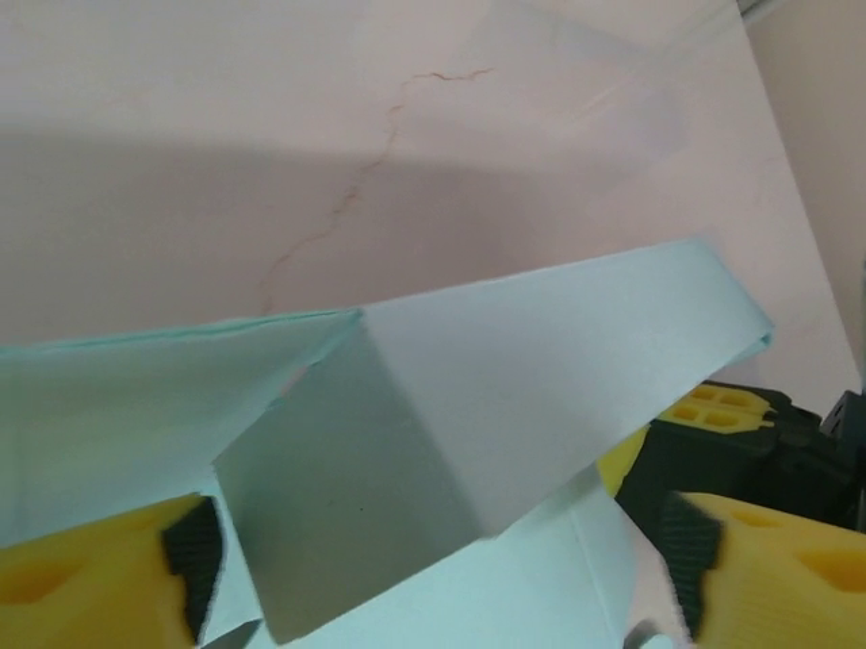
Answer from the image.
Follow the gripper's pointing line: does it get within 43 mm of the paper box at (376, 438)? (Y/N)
Y.

